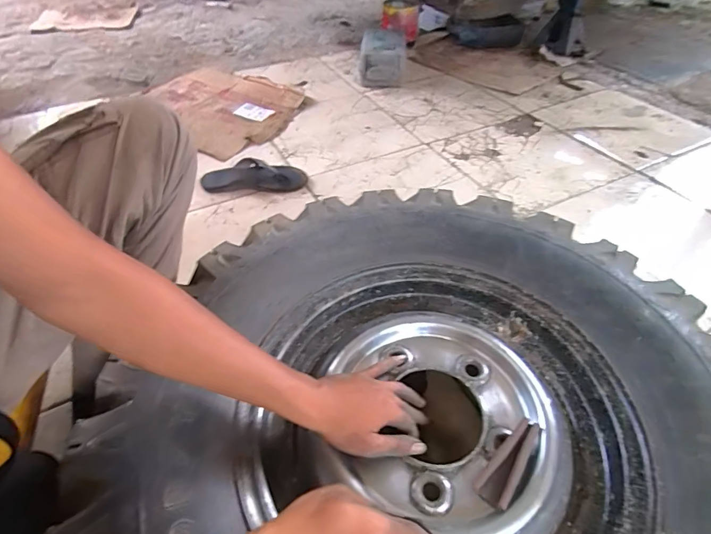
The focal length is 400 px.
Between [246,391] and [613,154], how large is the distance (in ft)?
3.65

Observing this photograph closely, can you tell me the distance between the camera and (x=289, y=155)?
1.13 meters

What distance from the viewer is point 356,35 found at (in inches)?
65.42

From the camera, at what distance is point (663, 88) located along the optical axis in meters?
1.28

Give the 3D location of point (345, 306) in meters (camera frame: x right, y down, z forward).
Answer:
(-0.015, 0.057, 0.591)

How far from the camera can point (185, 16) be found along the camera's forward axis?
178.9cm

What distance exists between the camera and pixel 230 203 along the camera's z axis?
0.98 m

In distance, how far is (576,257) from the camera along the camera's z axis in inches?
22.02

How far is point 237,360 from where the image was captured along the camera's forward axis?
1.265ft

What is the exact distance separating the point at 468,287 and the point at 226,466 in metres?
0.39

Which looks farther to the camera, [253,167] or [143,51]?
[143,51]

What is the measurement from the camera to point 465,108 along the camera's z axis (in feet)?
4.22

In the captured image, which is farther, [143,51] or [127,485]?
[143,51]

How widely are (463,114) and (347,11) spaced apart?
0.98m

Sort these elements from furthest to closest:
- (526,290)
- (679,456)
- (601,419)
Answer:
(526,290)
(601,419)
(679,456)

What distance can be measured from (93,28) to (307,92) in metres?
1.03

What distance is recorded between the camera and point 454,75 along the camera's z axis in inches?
56.74

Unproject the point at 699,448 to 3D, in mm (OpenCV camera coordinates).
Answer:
(336, 177, 395)

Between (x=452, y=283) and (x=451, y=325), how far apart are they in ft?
0.25

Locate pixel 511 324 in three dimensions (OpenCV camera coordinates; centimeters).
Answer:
(22.1, 8.1, 57.4)

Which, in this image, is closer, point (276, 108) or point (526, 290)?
point (526, 290)

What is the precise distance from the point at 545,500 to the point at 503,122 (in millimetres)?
1097

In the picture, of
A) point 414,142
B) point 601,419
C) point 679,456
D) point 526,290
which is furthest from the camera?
point 414,142
